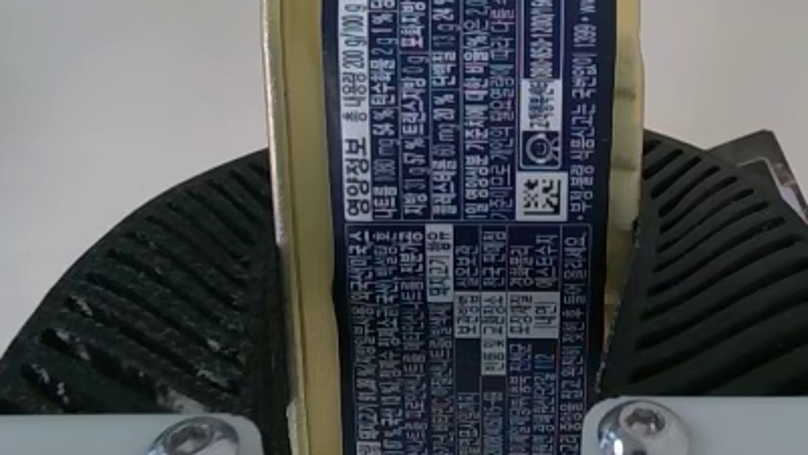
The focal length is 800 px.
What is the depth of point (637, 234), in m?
0.10
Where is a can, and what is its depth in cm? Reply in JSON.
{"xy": [472, 250], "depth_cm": 10.0}
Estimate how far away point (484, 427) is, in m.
0.11
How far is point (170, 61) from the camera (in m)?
0.38
